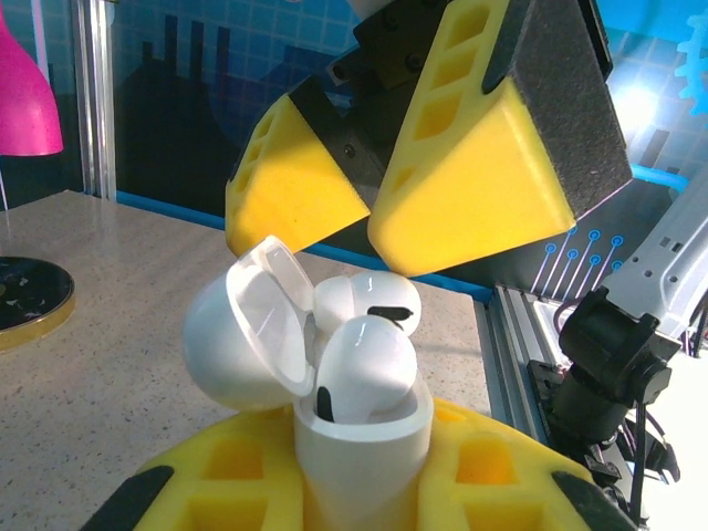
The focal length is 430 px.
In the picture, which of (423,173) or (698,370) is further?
(698,370)

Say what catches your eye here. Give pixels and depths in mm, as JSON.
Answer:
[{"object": "charging case", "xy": [360, 444], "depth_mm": 56}]

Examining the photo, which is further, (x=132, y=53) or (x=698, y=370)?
(x=132, y=53)

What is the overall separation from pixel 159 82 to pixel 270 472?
0.780 meters

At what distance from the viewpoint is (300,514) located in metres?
0.054

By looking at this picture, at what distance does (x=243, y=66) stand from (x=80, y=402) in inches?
20.77

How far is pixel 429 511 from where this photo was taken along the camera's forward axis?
0.053 metres

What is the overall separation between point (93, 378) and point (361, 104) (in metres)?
0.358

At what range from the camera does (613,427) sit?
411 mm

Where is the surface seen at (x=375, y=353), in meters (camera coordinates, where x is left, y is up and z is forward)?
(-0.003, -0.013, 0.065)

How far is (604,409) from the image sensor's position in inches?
15.83

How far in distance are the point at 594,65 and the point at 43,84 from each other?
53.2 cm

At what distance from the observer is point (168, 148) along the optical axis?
745 millimetres

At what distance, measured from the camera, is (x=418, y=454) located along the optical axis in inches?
2.37

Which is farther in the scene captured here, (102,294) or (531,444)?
(102,294)

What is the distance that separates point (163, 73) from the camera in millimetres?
692

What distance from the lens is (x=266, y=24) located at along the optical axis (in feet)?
2.089

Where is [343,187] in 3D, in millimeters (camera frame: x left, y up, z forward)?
(4, 31, 173)
